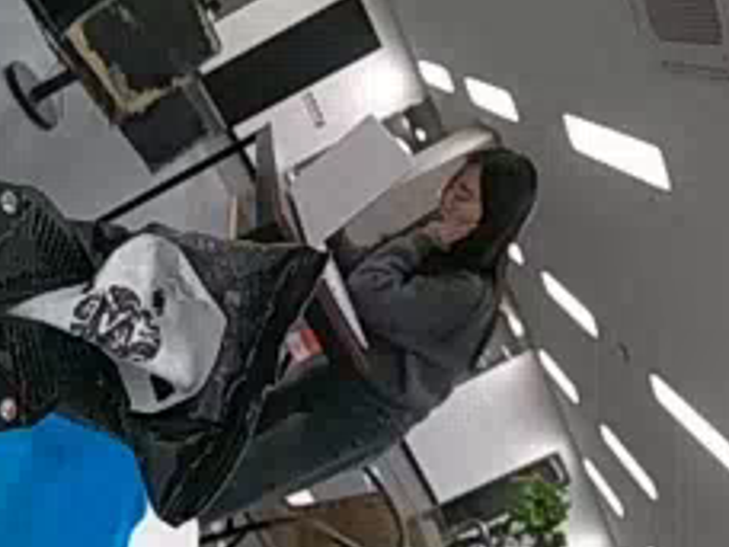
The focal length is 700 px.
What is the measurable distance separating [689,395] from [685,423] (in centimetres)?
28.9

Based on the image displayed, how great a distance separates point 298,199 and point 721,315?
3568 mm

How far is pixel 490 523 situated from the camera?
7992 millimetres

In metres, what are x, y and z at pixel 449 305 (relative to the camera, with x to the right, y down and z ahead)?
(0.183, 0.072, 1.551)

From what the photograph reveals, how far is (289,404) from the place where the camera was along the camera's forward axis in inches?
66.53

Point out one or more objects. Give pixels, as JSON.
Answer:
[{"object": "black packet", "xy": [263, 299]}]

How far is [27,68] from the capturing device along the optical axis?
3.070m

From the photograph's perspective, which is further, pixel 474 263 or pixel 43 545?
pixel 474 263

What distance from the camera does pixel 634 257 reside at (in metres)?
4.894

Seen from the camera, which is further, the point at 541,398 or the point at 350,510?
the point at 541,398

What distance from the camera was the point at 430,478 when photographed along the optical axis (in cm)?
837.4

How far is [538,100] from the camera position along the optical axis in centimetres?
518.6

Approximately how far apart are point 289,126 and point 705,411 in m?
4.585

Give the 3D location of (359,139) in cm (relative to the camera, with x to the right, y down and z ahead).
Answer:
(-1.3, -26.6, 139.6)

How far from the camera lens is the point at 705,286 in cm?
415.6

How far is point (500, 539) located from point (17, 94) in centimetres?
700.1

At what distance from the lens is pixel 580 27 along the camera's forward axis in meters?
4.158

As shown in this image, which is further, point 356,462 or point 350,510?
point 350,510
